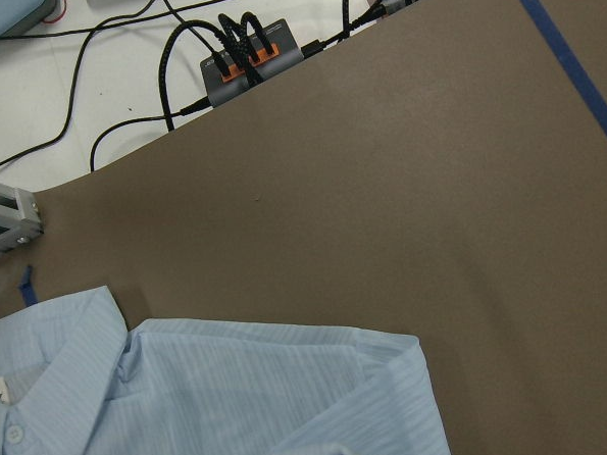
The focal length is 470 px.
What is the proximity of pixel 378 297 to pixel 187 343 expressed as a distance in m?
0.130

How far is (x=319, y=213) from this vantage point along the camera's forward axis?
31.2 cm

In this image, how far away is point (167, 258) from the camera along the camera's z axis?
331 mm

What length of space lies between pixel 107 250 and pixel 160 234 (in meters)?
0.042

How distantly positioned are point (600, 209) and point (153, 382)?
0.967ft

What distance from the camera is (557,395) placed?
255 mm

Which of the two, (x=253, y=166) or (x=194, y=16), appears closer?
(x=253, y=166)

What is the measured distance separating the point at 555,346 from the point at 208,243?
22.3 centimetres

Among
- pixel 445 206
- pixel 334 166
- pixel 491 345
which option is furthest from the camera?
pixel 334 166

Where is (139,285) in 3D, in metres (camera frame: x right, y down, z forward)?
(-0.115, 0.040, 0.331)

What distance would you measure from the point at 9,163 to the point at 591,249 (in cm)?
55.1

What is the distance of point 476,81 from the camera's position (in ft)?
1.004

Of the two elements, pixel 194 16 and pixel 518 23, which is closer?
pixel 518 23

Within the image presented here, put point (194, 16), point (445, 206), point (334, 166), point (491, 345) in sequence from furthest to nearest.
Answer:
point (194, 16) → point (334, 166) → point (445, 206) → point (491, 345)

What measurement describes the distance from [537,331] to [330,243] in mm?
131

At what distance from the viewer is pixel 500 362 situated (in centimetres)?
26.6

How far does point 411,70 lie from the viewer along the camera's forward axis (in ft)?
1.044

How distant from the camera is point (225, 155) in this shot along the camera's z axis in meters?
0.338

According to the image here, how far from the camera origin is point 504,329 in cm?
26.9

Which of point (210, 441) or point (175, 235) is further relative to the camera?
point (175, 235)

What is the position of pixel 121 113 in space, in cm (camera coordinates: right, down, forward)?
(-19.0, -11.9, 49.7)

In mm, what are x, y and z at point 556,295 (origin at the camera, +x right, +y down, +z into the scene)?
(144, 39, 266)

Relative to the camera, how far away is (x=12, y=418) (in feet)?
1.076
